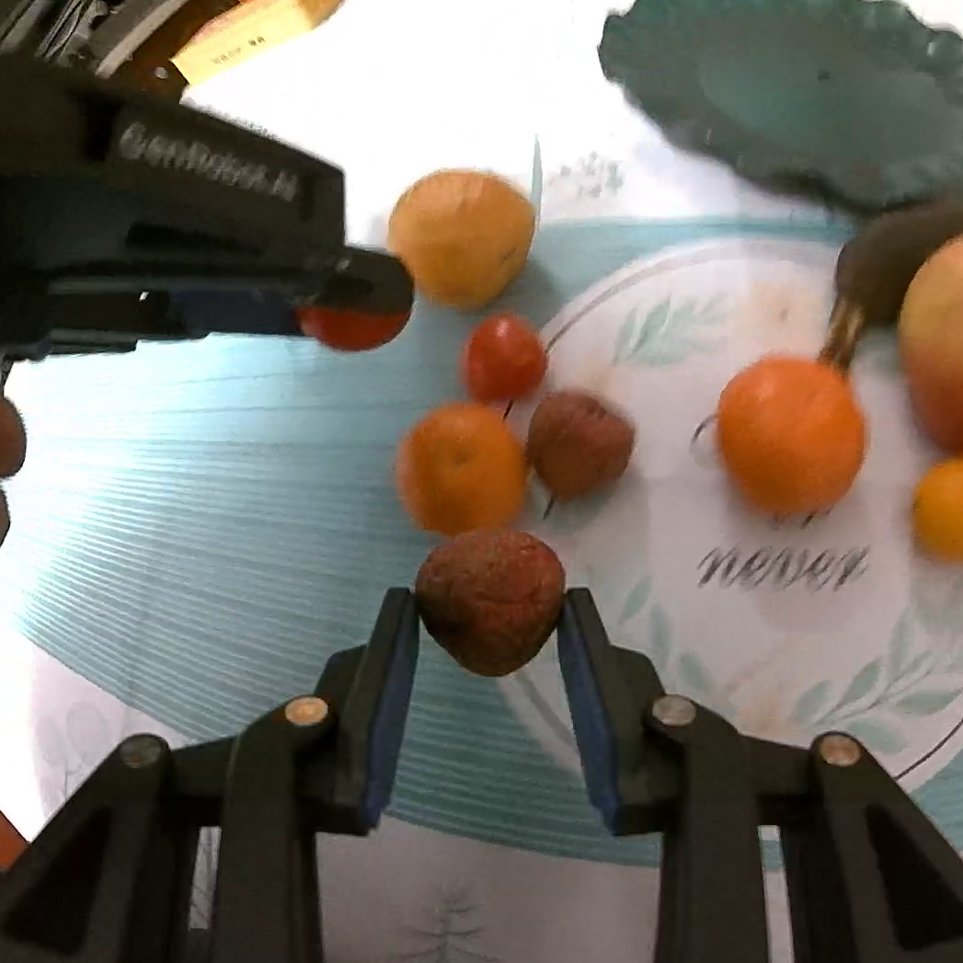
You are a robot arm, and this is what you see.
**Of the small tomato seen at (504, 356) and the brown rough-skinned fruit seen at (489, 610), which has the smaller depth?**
the brown rough-skinned fruit

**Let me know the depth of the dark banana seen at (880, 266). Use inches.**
5.8 in

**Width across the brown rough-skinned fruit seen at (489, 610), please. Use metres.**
0.031 m

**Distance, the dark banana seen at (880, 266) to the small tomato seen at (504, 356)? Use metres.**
0.135 m

